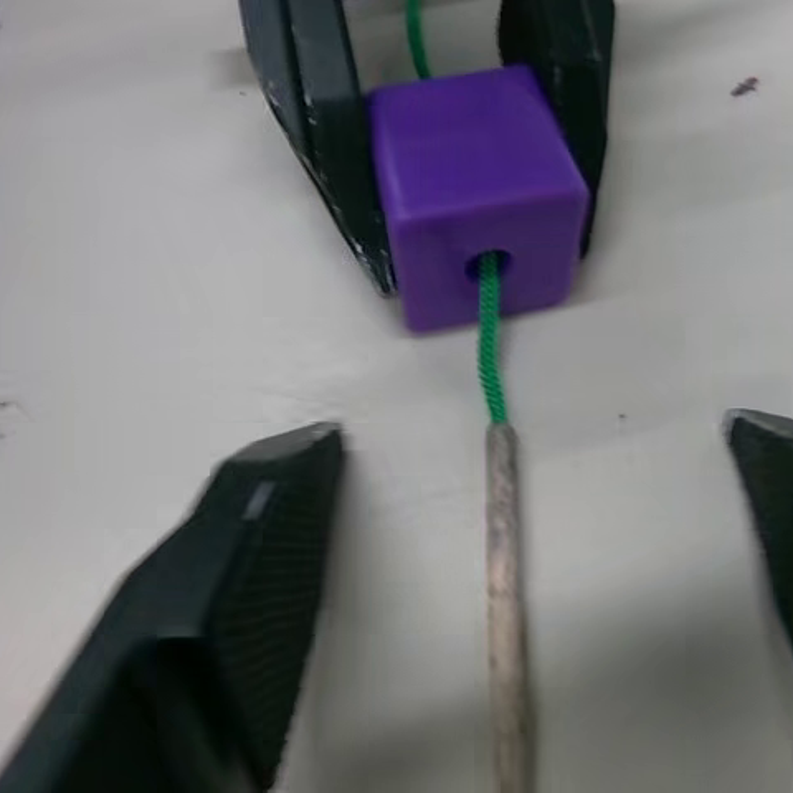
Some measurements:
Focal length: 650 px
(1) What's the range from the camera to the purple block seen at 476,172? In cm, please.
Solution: Roughly 10 centimeters from the viewpoint.
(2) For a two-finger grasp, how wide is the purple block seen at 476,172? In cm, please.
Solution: My estimate is 3 centimeters.
